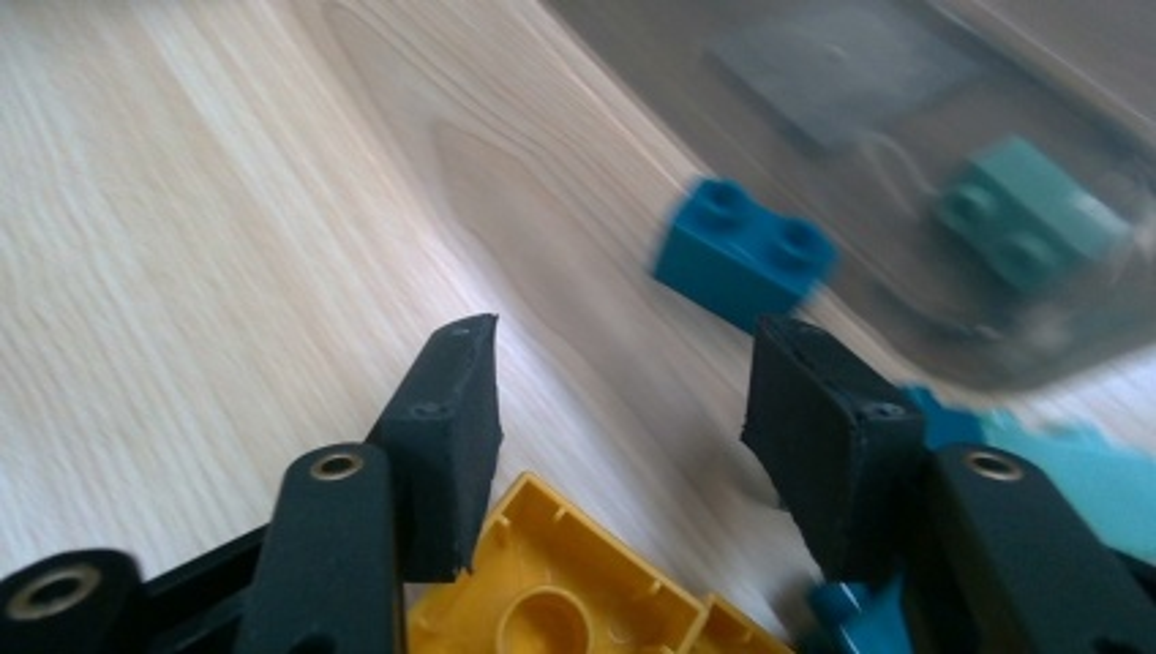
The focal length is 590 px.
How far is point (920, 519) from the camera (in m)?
0.07
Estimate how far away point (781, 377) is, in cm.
8.5
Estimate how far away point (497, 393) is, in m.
0.11
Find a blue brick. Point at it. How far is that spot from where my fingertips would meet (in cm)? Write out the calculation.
Where the fingertips would meet: pixel (622, 371), depth ~ 11.2 cm
Blue brick: pixel (748, 257), depth ~ 11.6 cm
Ahead = object depth - fingertip depth = 11.6 - 11.2 = 0.4 cm
Right of the fingertips ~ 2.5 cm
Down from the fingertips ~ -2.2 cm
Straight-line distance = sqrt(ahead**2 + right**2 + down**2) = sqrt(0.4**2 + 2.5**2 + (-2.2)**2) = 3.4 cm
